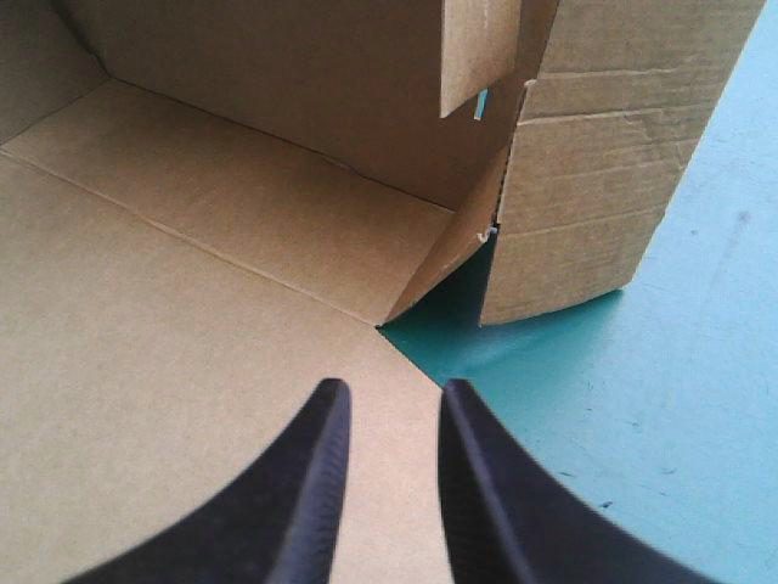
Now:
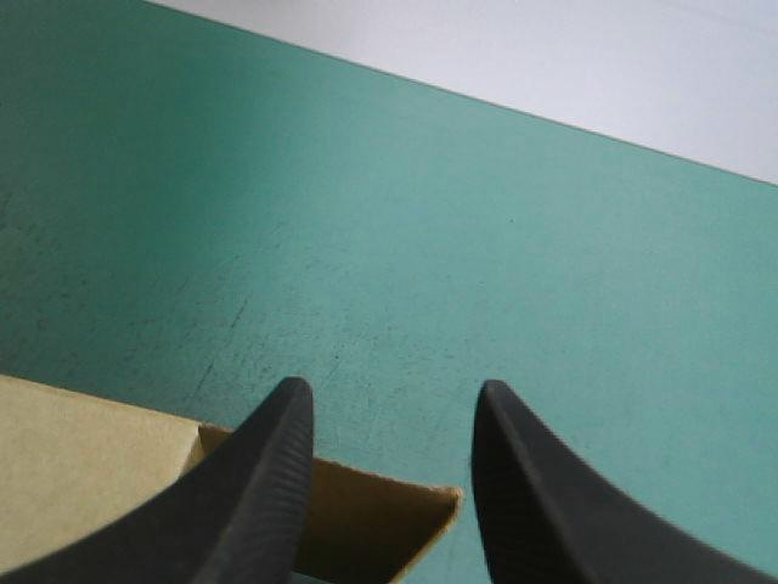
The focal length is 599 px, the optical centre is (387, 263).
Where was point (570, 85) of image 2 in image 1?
out of view
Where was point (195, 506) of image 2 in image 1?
on the gripper
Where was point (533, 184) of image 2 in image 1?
out of view
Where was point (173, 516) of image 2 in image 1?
on the gripper
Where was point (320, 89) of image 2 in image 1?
out of view
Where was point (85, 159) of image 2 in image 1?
out of view
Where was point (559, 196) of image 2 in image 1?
out of view
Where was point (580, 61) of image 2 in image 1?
out of view
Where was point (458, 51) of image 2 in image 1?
out of view
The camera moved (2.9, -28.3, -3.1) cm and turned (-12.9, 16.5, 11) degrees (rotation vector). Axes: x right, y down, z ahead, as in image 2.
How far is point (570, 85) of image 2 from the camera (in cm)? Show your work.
Match in image 1: out of view, so can't triangulate
Depth by eye ≈ 59.0 cm
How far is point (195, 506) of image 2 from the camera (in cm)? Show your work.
Match in image 1: it moves with the camera, so can't triangulate
Depth by eye ≈ 7.5 cm
